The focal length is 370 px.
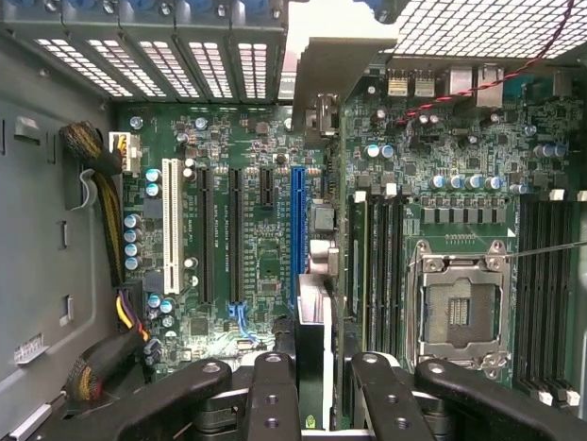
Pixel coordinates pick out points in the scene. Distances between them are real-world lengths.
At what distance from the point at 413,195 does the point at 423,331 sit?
0.096 metres

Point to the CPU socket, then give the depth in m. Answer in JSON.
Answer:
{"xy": [458, 308], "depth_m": 0.261}

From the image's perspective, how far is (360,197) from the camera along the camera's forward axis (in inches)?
9.27

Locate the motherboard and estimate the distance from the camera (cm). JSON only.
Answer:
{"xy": [245, 162], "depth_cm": 24.7}

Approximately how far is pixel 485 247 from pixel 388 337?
0.094 m

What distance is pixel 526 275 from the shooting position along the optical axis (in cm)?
26.4

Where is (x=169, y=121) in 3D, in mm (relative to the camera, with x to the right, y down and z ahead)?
(-81, -65, 242)

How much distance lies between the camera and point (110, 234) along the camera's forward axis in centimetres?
23.2

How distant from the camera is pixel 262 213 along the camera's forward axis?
250 millimetres

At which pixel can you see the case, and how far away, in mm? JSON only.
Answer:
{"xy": [47, 227], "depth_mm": 173}

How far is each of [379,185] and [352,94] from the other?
0.065m

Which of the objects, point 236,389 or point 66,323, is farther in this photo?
point 66,323

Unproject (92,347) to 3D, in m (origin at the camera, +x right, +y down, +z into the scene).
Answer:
(-0.103, 0.066, 0.189)

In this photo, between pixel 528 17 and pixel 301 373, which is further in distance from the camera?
pixel 528 17

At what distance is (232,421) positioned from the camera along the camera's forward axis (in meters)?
0.096

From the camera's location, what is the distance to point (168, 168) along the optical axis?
23.1 centimetres

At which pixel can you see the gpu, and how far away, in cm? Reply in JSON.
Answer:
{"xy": [314, 322], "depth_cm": 11.9}

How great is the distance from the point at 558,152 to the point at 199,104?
248mm

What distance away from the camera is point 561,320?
267 millimetres

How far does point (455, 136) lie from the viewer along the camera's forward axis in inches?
10.14
